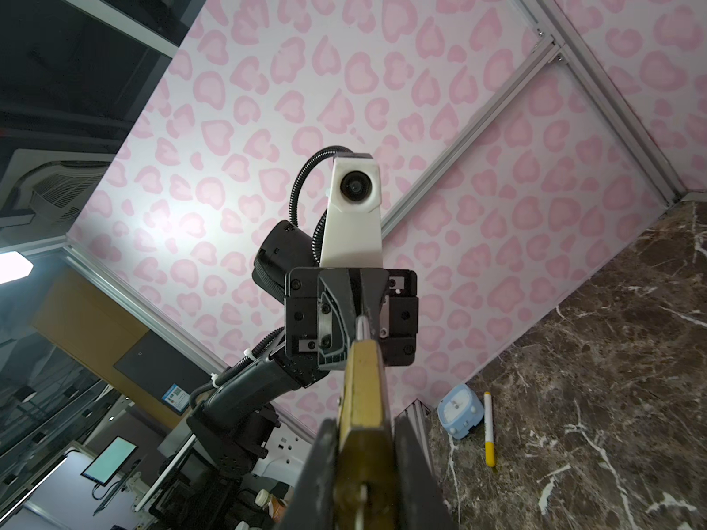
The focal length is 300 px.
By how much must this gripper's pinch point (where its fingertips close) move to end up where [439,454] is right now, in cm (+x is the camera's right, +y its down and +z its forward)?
(18.3, 32.9, 53.4)

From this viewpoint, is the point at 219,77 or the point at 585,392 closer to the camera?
the point at 585,392

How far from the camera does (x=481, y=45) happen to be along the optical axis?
1.909 ft

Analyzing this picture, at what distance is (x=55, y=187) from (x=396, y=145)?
271.9 cm

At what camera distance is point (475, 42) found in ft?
1.909

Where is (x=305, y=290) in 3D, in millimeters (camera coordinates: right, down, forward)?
(-34, 18, 217)

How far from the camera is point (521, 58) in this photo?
58.0cm

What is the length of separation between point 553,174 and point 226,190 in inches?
28.89

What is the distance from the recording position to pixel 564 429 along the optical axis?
18.15 inches

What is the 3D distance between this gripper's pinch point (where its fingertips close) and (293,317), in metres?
0.138

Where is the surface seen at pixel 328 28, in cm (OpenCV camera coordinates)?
(-4.8, -44.5, 59.9)

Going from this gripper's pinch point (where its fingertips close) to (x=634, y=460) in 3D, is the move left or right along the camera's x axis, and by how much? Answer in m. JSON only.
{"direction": "right", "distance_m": 0.363}

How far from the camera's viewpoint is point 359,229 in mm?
214

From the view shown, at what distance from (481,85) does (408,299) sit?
0.570 m

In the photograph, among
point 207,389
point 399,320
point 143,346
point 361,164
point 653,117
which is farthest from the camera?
point 143,346

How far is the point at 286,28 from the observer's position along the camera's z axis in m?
0.604

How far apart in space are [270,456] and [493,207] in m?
0.632

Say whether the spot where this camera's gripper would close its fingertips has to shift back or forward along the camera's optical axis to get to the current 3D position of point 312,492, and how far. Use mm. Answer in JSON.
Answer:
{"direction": "back", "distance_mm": 35}

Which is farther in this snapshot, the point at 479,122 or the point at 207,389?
the point at 479,122

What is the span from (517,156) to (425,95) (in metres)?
0.233

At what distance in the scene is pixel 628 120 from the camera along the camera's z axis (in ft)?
1.849

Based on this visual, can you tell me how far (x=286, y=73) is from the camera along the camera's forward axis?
2.054ft

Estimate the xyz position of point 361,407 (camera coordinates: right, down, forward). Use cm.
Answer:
(0.2, 3.6, 8.0)

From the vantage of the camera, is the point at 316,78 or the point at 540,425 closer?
the point at 540,425

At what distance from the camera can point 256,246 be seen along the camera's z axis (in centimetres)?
73.1

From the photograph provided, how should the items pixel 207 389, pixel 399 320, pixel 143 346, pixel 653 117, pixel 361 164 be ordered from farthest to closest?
pixel 143 346 > pixel 653 117 > pixel 207 389 > pixel 399 320 > pixel 361 164

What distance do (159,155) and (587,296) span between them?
0.971 meters
